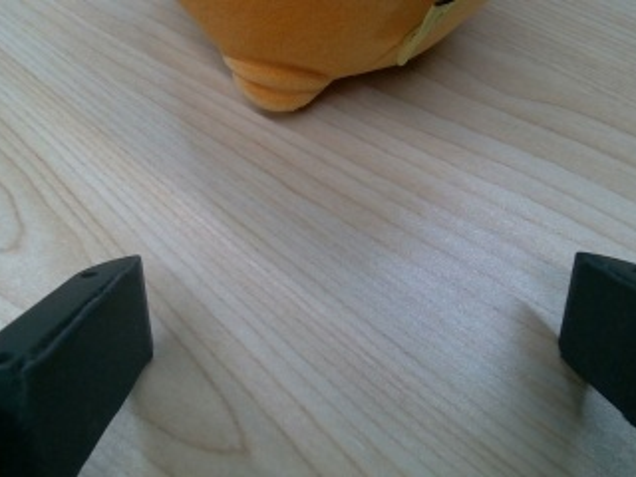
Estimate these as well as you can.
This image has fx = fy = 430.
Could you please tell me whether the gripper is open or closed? The gripper is open.
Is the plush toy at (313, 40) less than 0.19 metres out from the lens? yep
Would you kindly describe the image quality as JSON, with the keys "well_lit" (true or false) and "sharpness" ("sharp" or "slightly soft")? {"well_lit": true, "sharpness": "slightly soft"}
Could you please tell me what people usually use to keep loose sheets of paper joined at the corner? A staple or paper clip
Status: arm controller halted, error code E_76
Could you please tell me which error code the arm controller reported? E_76
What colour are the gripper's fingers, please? The gripper's fingers are black.
